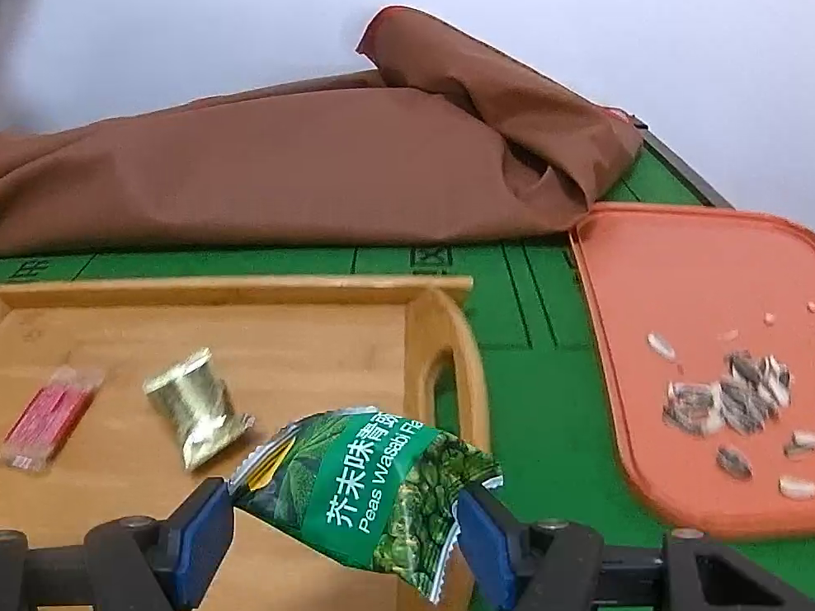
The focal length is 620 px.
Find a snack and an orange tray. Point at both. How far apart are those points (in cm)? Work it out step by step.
Snack: pixel (364, 487), depth ≈ 13.9 cm
Orange tray: pixel (690, 274), depth ≈ 42.4 cm
Offset in the image plane ≈ 27.8 cm
Depth offset = 42.4 − 13.9 = 28.5 cm
Straight-line distance = √(offset in the image plane² + depth offset²) = √(27.8² + 28.5²) = 39.8 cm
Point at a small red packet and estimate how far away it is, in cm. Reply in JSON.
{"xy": [53, 412], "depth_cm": 31.5}
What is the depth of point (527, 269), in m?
0.456
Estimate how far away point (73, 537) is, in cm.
25.6
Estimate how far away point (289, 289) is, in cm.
40.0
